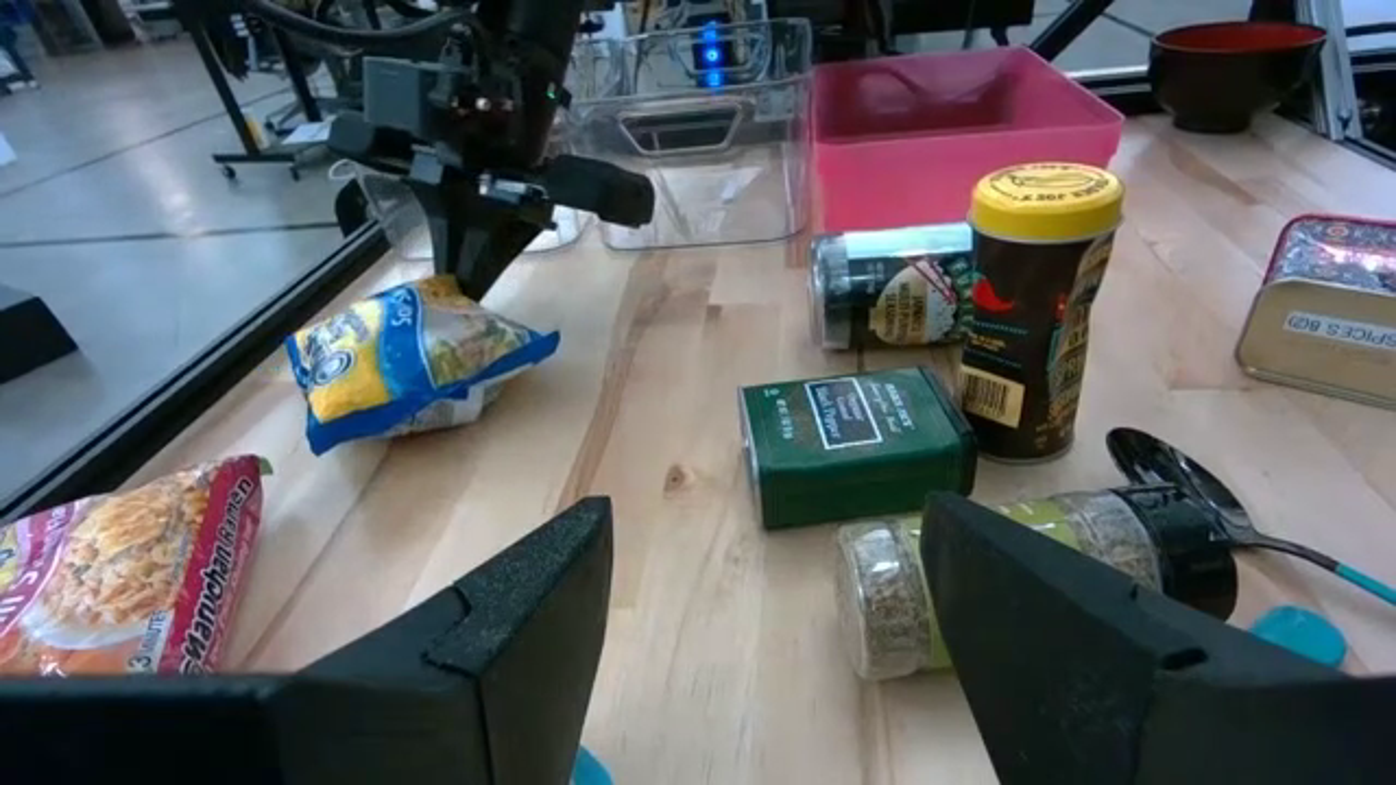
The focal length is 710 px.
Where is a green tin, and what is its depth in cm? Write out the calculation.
Position in the image: (860, 439)
Edges: (749, 459), (971, 430)
Size in the image = √((971 - 749)² + (459 - 430)²) = 224 px
True size ≈ 8.2 cm
Distance from the camera = focal length · true size / size in the image = 710 · 8.2 / 224 = 26.0 cm
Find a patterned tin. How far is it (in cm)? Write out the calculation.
Position in the image: (1316, 347)
Edges: (1316, 216), (1316, 391)
Size in the image = 391 - 216 = 175 px
True size ≈ 7.8 cm
Distance from the camera = focal length · true size / size in the image = 710 · 7.8 / 175 = 31.6 cm
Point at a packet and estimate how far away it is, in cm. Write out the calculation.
Position in the image: (404, 363)
Edges: (302, 385), (531, 330)
Size in the image = √((531 - 302)² + (385 - 330)²) = 236 px
True size ≈ 10.6 cm
Distance from the camera = focal length · true size / size in the image = 710 · 10.6 / 236 = 31.9 cm
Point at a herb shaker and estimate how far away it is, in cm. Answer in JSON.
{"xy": [1141, 530], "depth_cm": 19.5}
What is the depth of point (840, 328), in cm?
34.8
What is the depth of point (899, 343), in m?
0.349
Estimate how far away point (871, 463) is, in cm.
25.3
